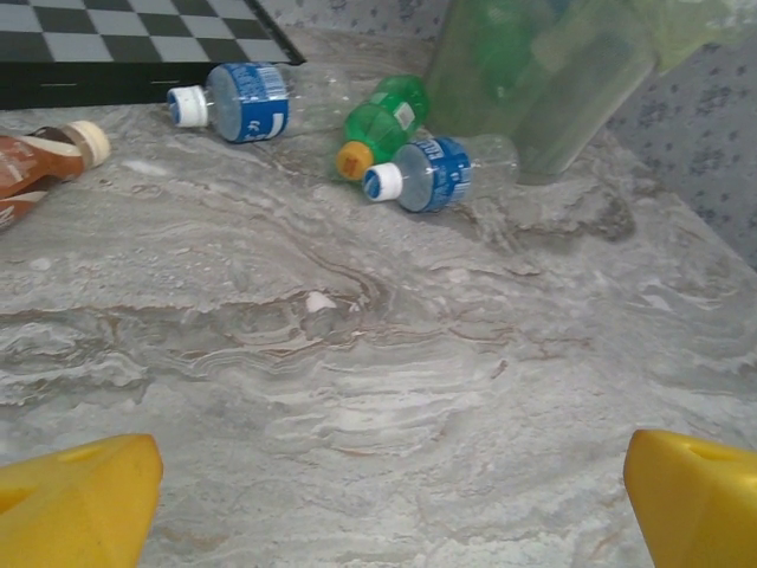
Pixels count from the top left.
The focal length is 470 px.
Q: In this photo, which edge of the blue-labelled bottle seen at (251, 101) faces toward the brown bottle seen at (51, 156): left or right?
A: left
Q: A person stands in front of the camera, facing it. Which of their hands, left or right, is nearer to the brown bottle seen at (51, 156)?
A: right
